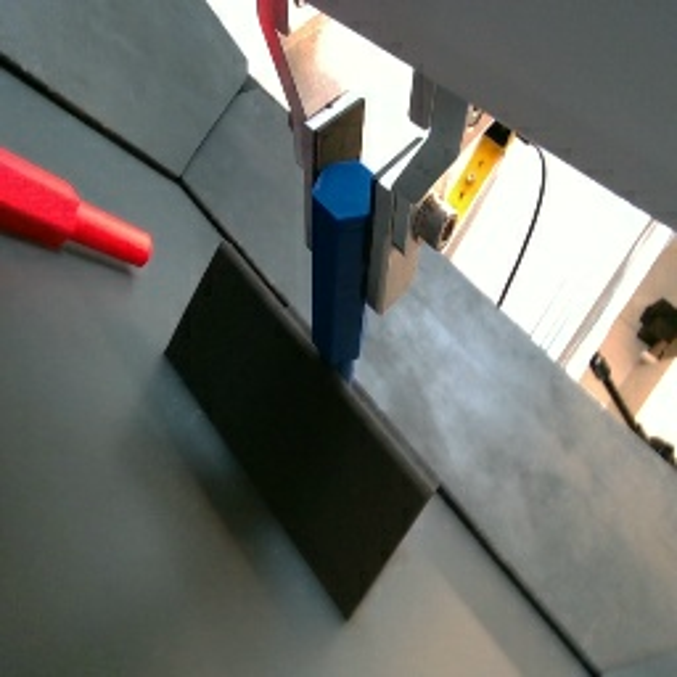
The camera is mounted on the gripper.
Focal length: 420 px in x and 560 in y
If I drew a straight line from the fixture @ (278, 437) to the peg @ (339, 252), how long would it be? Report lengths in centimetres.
6.8 centimetres.
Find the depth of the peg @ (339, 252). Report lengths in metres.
0.126 metres.
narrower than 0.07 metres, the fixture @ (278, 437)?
Yep.
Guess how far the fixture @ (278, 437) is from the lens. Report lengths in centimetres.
16.6 centimetres.
